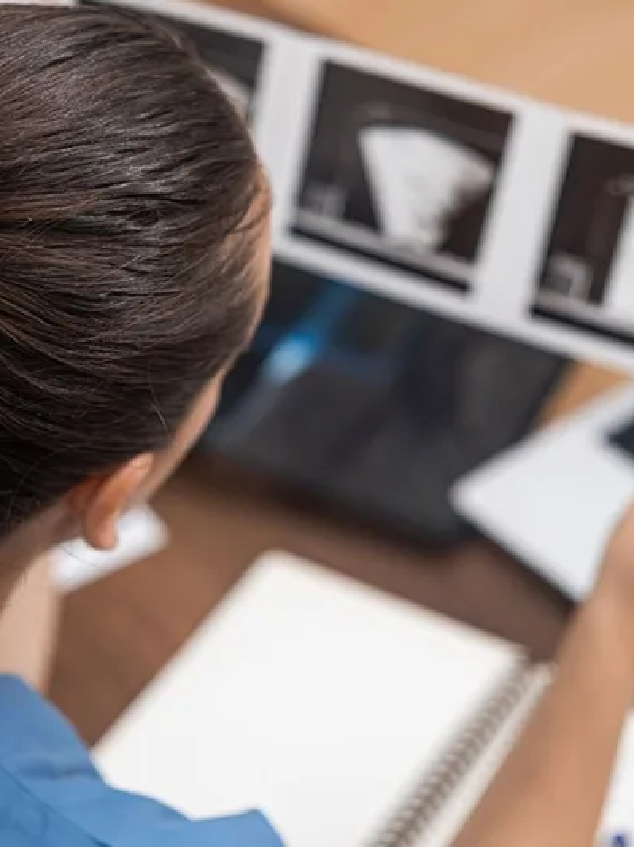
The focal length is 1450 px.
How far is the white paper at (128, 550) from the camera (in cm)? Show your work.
Edge pixels: (51, 580), (165, 523)
Physical size ≈ 7.9 cm
Size in the image = √((165 - 51)² + (580 - 523)²) = 127 px
Distance from the camera = focal length × physical size / size in the image = 1450 × 7.9 / 127 = 90.2 cm
